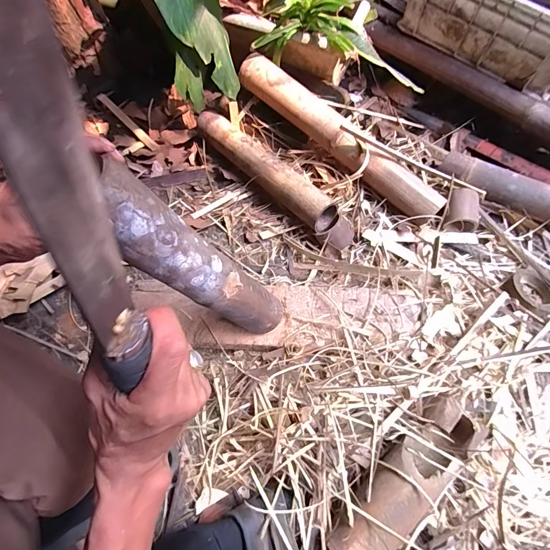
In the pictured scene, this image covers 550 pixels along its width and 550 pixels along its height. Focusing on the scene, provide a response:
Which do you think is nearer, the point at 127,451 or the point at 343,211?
the point at 127,451

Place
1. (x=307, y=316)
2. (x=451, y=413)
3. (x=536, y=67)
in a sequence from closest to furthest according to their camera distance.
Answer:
1. (x=451, y=413)
2. (x=307, y=316)
3. (x=536, y=67)

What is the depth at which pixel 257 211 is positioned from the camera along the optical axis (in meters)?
0.803

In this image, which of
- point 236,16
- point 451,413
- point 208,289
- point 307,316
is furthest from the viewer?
point 236,16

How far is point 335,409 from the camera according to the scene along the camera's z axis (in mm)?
567

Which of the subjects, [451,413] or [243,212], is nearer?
[451,413]

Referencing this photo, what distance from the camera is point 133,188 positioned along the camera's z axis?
1.062 feet

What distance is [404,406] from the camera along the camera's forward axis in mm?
566

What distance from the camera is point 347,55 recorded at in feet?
2.482

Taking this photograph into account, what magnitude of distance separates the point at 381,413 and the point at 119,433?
1.486ft

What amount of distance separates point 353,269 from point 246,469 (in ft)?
1.366

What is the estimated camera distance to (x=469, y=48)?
0.798 meters

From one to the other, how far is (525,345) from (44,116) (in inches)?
29.25

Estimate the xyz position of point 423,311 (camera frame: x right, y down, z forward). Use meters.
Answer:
(0.272, 0.067, 0.637)

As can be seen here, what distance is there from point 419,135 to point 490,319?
52.0 centimetres

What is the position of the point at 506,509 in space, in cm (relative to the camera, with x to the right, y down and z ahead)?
(34.4, 34.9, 51.9)

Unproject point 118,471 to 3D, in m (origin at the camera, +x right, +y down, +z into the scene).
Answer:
(-0.108, 0.135, 0.240)

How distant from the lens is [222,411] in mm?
606

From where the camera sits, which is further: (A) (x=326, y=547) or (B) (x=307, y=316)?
(B) (x=307, y=316)

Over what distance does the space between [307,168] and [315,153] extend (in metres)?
0.038

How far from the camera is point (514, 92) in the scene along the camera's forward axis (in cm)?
78.2

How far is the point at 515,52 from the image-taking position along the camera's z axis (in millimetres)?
745

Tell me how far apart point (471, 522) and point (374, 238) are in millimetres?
507
